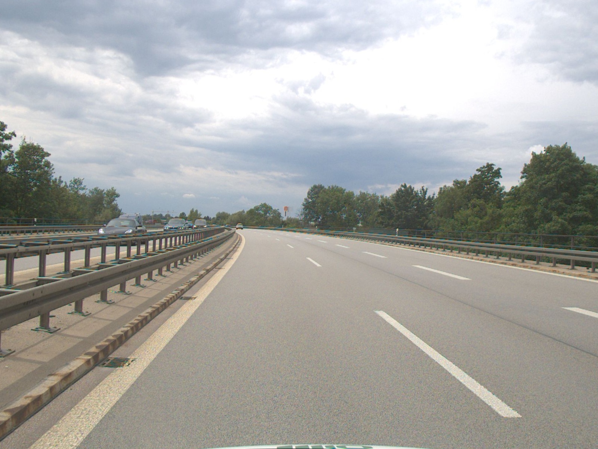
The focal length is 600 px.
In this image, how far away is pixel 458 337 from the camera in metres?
8.08

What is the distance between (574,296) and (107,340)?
32.8ft

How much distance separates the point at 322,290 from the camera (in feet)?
45.2

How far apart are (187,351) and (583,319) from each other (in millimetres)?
6449

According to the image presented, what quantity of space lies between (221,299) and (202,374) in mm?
5909

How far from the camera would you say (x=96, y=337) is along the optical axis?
7.20 m

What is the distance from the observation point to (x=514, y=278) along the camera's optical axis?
1697cm

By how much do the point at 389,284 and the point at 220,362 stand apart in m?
9.16

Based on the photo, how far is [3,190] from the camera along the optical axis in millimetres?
60083

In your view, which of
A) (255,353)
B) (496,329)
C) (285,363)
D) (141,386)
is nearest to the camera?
(141,386)

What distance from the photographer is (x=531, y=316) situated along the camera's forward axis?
10.1 meters

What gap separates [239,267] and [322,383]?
50.3 feet

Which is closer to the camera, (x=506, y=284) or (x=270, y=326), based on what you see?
(x=270, y=326)

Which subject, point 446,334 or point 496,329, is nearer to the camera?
point 446,334

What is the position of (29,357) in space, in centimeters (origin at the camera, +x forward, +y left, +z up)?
(587, 263, -123)

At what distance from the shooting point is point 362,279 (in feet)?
53.9

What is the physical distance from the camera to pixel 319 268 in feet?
68.3

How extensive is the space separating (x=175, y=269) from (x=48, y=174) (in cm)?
5913

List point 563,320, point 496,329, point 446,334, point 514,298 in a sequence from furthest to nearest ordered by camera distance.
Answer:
point 514,298 → point 563,320 → point 496,329 → point 446,334

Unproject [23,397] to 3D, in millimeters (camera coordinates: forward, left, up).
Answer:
(4758, 2177, -1301)

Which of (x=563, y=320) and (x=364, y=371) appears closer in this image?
(x=364, y=371)

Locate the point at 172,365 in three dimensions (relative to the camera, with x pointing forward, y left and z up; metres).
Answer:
(6.39, 1.34, -1.42)

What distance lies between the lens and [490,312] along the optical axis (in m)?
10.6
